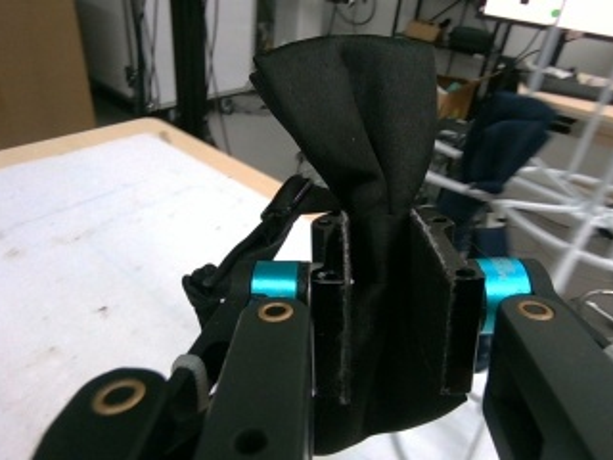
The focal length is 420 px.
Operator: If I'm looking through this camera, how far away is the point at (x=520, y=384)? No need to be exact.
Robot: About 6 cm.
Operator: Guess how far the black cloth at (x=370, y=135) is from the lens. No need to be exact. Don't guess: give "absent" if it isn't shown.
Robot: 11 cm or so.
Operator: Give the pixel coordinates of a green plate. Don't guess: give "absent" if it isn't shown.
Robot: absent
